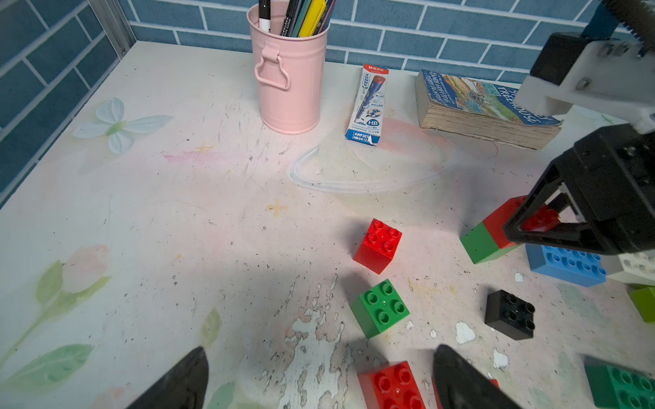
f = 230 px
What is the length of the small green brick at (378,307) at its widest or tallest, whichever is longer (cm)? Answer in a sentence.
I'd guess 4.4 centimetres.

Of the two, the small green brick at (378,307) and the pink cup, which one is farther back? Tell me briefly.
The pink cup.

